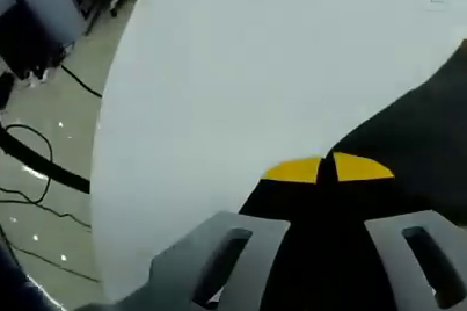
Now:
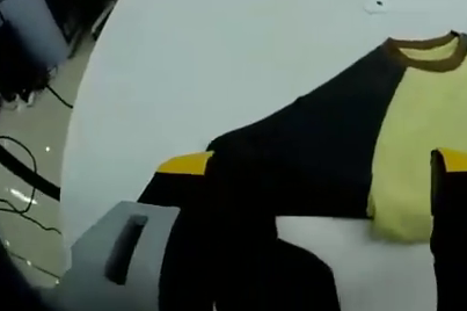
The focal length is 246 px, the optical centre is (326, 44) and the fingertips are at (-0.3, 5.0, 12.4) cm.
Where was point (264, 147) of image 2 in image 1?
[382, 151]
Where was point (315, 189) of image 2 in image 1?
[432, 199]
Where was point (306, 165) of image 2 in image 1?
[422, 174]
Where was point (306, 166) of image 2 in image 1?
[423, 175]
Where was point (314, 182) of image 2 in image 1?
[431, 192]
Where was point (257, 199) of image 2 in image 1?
[368, 208]
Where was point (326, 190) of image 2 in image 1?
[442, 198]
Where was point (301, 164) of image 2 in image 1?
[418, 173]
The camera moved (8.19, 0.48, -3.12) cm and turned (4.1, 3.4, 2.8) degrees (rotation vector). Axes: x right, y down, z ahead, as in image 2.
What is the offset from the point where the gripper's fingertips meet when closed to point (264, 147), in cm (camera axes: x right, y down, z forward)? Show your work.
Match in image 1: (382, 151)
Lens distortion: too large to triangulate
Estimated depth ≈ 19.0 cm
Right of the camera ≈ -5.2 cm
Down from the camera ≈ 8.7 cm
Offset = (right, down, depth) − fingertips = (-5.2, 8.7, 19.0) − (-0.3, 5.0, 12.4) = (-4.9, 3.7, 6.6) cm
Would closing now pinch that exact spot? no
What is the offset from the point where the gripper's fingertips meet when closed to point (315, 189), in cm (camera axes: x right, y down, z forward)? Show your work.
Match in image 1: (432, 199)
Lens distortion: too large to triangulate
Estimated depth ≈ 17.4 cm
Right of the camera ≈ -0.9 cm
Down from the camera ≈ 11.7 cm
Offset = (right, down, depth) − fingertips = (-0.9, 11.7, 17.4) − (-0.3, 5.0, 12.4) = (-0.6, 6.7, 5.0) cm
Would closing now pinch that exact spot? no
